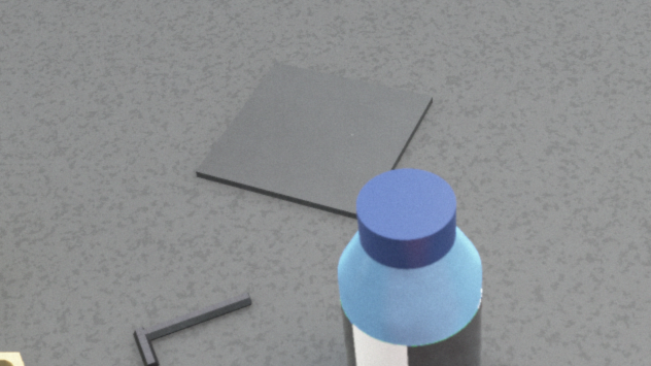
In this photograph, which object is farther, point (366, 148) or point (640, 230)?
point (366, 148)

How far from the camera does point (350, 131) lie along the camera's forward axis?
1.721 ft

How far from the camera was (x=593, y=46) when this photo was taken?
558 mm

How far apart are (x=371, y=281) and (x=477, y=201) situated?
140 millimetres

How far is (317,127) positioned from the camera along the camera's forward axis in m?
0.53

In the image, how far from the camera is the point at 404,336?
36.7 centimetres

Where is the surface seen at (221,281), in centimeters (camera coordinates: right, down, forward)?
(-4.1, 3.9, 47.2)

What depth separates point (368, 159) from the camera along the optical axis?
0.51 metres

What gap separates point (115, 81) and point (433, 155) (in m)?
0.16

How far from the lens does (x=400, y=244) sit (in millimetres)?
350

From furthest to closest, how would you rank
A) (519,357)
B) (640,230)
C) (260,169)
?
1. (260,169)
2. (640,230)
3. (519,357)

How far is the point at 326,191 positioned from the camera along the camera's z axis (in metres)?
0.50

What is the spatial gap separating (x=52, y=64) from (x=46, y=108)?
0.111 feet

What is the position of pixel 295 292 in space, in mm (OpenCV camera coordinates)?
(-12, 43, 465)

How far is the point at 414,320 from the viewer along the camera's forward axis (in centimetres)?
36.2

